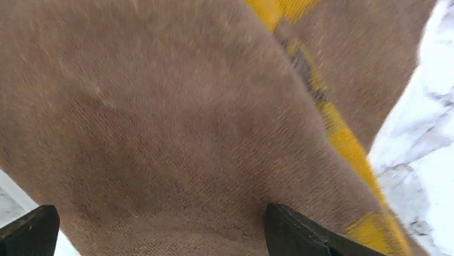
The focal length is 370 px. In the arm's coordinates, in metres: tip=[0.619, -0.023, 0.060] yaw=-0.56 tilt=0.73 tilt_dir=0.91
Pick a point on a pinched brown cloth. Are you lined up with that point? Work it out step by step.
Pinched brown cloth: pixel (119, 70)
Going straight down, the gripper lands at: (159, 200)
Gap right in the image ≈ -0.016 m
Gap up in the image ≈ 0.055 m
Image right, in the arm's axes = (cos(yaw), sin(yaw)) = (cos(-0.56), sin(-0.56)) = (0.847, -0.531)
Image up, in the arm's axes = (-sin(yaw), cos(yaw)) = (0.531, 0.847)
Move = gap right · image right + gap up · image up = -0.016 · (0.847, -0.531) + 0.055 · (0.531, 0.847) = (0.016, 0.055) m
New position = tip + move = (0.619, -0.023) + (0.016, 0.055) = (0.635, 0.032) m
Length of the move = √(0.016² + 0.055²) = 0.057 m
Lined up (within 0.02 m)? 0.057 ≥ 0.02, so no
